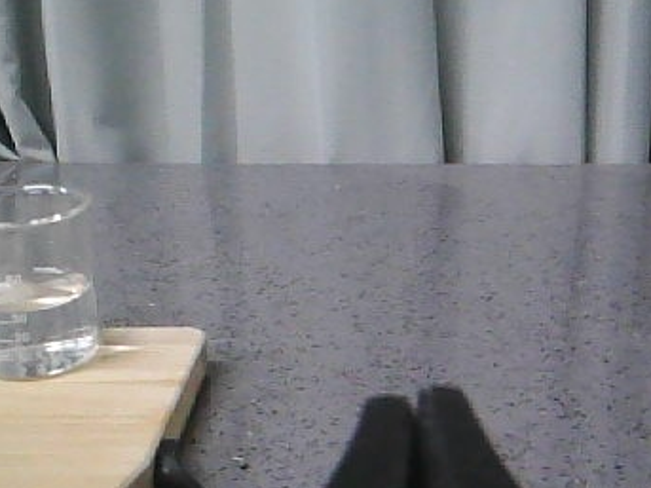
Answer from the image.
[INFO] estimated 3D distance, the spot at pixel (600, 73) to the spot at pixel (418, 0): 5.9 inches.
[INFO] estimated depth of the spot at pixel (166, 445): 12.3 inches.
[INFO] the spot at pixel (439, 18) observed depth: 27.3 inches.
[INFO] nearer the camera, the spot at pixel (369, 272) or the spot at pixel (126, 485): The spot at pixel (126, 485).
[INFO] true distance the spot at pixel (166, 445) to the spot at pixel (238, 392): 2.6 inches.
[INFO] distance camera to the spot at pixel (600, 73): 26.9 inches.
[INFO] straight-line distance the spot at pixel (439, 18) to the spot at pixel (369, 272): 11.0 inches.
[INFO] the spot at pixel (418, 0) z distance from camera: 26.6 inches.
